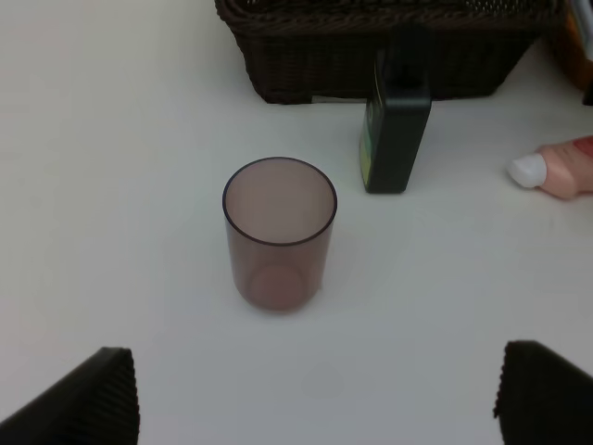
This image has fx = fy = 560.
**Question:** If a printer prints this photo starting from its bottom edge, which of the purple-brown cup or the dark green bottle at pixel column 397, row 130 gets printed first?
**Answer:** the purple-brown cup

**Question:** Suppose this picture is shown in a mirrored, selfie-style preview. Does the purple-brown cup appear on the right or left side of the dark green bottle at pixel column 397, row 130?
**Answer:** right

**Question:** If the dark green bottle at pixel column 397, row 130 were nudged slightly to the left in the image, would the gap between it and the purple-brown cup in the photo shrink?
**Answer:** yes

